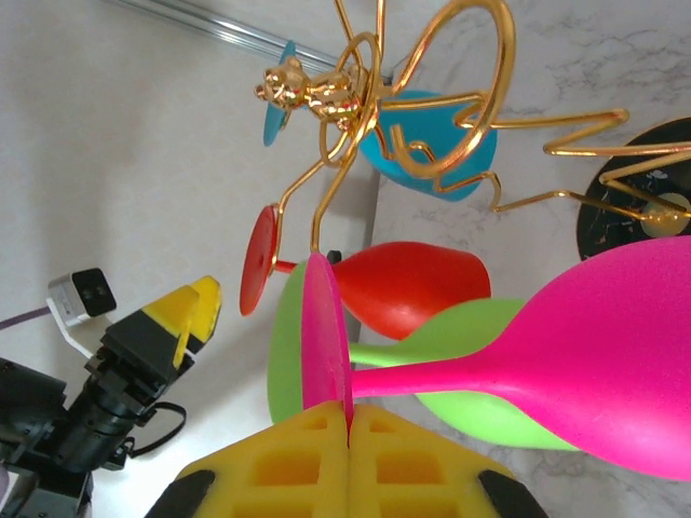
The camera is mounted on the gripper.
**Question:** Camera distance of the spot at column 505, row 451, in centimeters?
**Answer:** 45.3 centimeters.

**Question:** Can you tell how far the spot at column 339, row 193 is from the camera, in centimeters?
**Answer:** 89.8 centimeters.

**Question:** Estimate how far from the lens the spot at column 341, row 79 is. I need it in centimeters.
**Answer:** 19.9 centimeters.

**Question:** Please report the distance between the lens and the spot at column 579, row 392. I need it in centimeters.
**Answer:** 12.1 centimeters.

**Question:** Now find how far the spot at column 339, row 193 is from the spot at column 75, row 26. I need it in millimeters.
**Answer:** 543 millimeters.

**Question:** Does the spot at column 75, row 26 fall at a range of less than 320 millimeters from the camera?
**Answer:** No.

